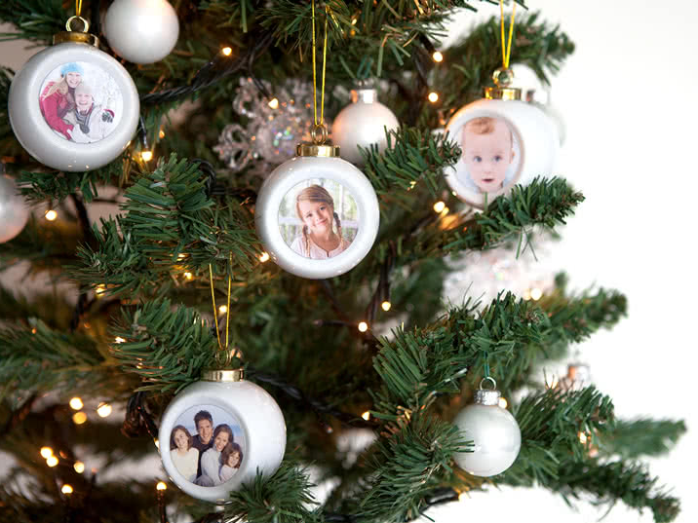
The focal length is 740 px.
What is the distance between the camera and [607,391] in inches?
40.8

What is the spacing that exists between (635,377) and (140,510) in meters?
0.69

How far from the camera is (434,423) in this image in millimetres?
486

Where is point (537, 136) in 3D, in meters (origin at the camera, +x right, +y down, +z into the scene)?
(0.14, -0.09, 0.53)

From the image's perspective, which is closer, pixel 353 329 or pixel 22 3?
pixel 22 3

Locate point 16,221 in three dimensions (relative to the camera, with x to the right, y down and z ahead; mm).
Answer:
(-272, -33, 610)

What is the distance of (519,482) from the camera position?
64cm

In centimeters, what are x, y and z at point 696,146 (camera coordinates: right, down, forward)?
(46, -15, 99)

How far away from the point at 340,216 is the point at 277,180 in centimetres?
5

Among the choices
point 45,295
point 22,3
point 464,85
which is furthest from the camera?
point 45,295

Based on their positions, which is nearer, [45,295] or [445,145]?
[445,145]

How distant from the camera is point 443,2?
49 cm

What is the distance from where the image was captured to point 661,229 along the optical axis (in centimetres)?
101

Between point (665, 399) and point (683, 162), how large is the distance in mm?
325

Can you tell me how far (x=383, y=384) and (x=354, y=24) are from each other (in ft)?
0.87

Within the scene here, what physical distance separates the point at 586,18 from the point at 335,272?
2.31 feet

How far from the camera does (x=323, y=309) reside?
0.76 m

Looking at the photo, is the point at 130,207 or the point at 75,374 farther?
the point at 75,374

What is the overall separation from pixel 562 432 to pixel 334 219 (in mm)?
238

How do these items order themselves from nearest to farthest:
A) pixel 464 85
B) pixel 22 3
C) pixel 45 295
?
pixel 22 3 < pixel 464 85 < pixel 45 295

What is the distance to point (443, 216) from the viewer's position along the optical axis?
0.64 meters

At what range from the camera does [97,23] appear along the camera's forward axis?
0.54 metres

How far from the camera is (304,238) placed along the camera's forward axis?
1.54 feet
